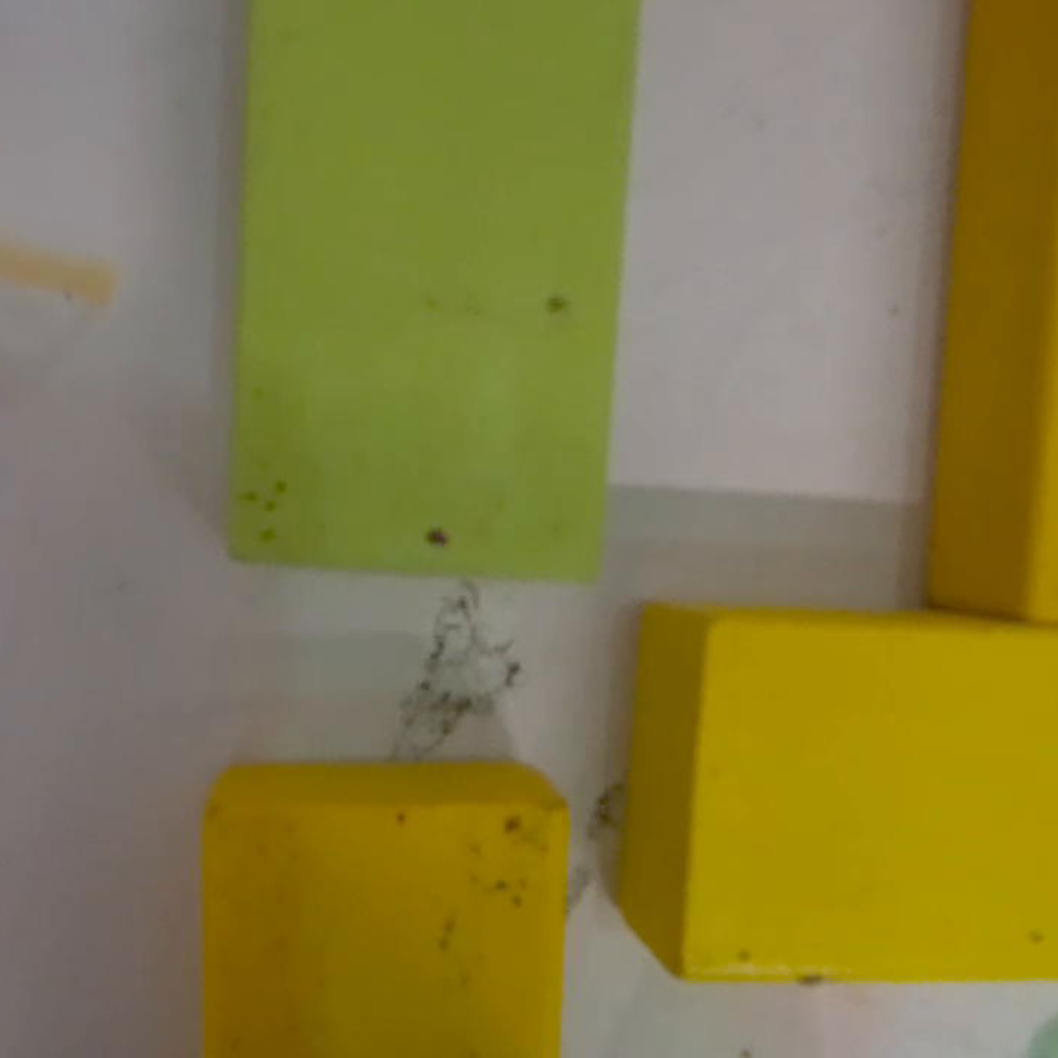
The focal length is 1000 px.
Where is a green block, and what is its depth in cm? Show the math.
Location: (430, 176)
Opposite edges: (242, 168), (626, 185)
Apparent span = √((626 - 242)² + (185 - 168)²) = 384 px
Actual span ≈ 3.0 cm
Distance = focal length · actual span / apparent span = 1000 · 3.0 / 384 = 7.8 cm
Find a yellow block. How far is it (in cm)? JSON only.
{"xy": [385, 1023], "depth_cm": 7.8}
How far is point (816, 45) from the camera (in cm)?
9.1
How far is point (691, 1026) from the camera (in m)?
0.102
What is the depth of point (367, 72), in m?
0.075
